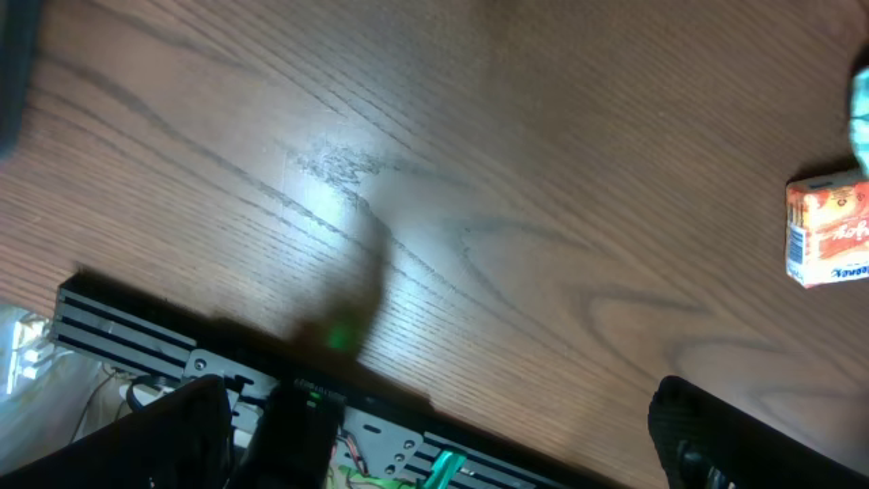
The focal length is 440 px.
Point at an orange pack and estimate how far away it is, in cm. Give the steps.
Pixel: (828, 204)
Opposite edges: (826, 177), (826, 283)
Apparent size = 283 − 177 = 106 px
Physical size ≈ 7.3 cm
Distance = focal length × physical size / apparent size = 440 × 7.3 / 106 = 30.3 cm
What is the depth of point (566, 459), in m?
0.428
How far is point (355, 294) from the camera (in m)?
0.342
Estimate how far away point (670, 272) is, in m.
0.332
